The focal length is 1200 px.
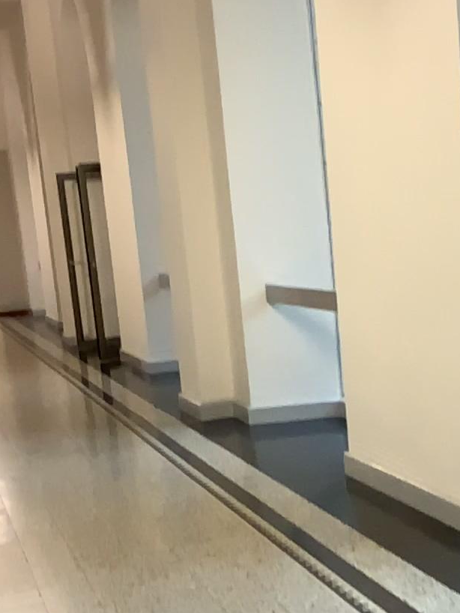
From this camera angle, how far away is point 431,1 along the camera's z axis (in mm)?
4904

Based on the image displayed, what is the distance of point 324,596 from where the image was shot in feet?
14.4

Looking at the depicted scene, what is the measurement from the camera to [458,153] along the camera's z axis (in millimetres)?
4706

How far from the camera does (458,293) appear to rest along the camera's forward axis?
15.6 feet
